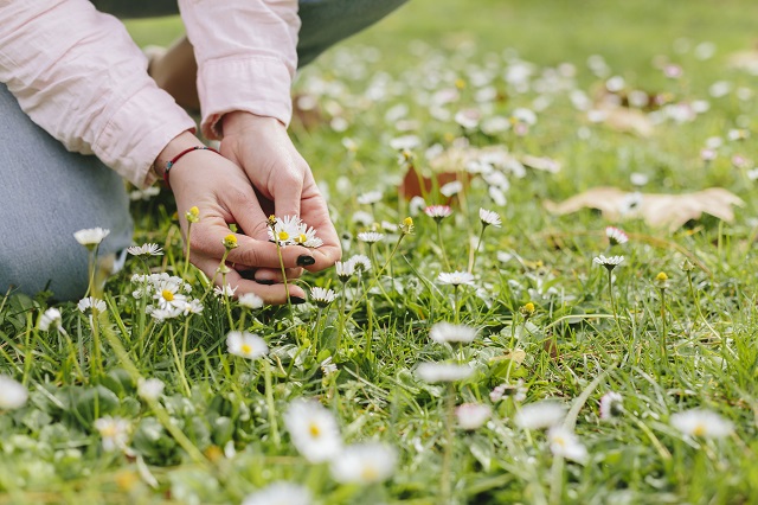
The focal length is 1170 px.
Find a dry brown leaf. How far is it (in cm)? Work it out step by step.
Pixel: (653, 206)
Endpoints: (544, 204), (743, 204)
Apparent size = 743 − 544 = 199 px
Physical size ≈ 14.3 cm
Depth = focal length × physical size ÷ apparent size = 1170 × 14.3 ÷ 199 = 84.1 cm
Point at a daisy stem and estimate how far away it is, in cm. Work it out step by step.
Pixel: (448, 446)
Endpoints: (444, 503), (450, 382)
Apparent size = √((450 − 444)² + (503 − 382)²) = 121 px
Physical size ≈ 5.2 cm
Depth = focal length × physical size ÷ apparent size = 1170 × 5.2 ÷ 121 = 50.3 cm
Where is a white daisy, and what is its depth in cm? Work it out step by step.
Pixel: (364, 464)
Endpoints: (331, 468), (397, 458)
Apparent size = √((397 − 331)² + (468 − 458)²) = 67 px
Physical size ≈ 2.7 cm
Depth = focal length × physical size ÷ apparent size = 1170 × 2.7 ÷ 67 = 47.1 cm
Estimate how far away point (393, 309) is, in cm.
68.3
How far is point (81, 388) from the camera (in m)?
0.566
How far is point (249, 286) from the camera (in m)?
0.628
